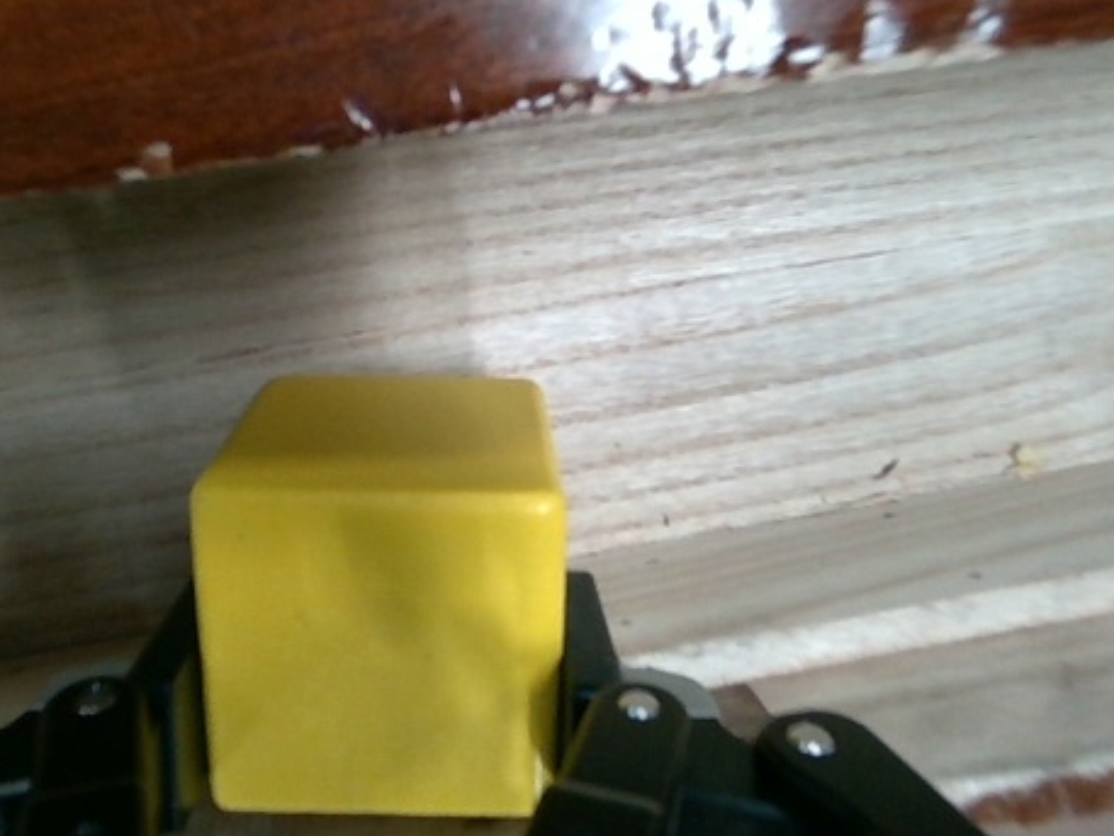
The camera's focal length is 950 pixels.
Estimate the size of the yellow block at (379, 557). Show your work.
Physical span ≈ 6.6 cm
Edges: (379, 377), (379, 812)
Span in the image = 812 - 377 = 435 px
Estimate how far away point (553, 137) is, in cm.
18.5
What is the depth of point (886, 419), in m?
0.199
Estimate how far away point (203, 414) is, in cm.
18.9
